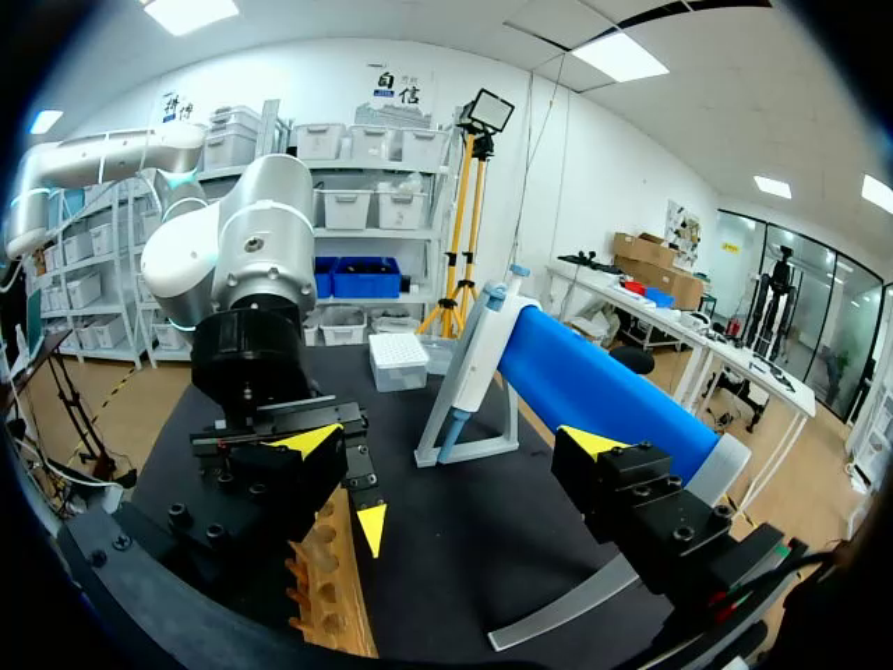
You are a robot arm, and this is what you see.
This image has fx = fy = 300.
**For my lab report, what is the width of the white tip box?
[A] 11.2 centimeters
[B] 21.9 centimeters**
A

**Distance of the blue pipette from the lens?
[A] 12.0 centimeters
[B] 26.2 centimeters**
B

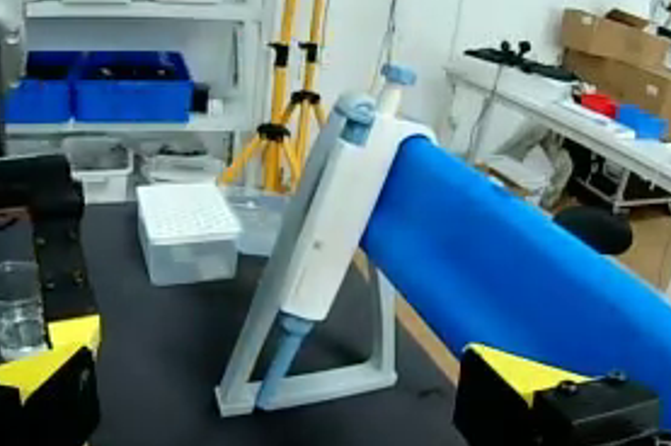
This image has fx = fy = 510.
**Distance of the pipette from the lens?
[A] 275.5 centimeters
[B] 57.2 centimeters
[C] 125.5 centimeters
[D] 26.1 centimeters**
D

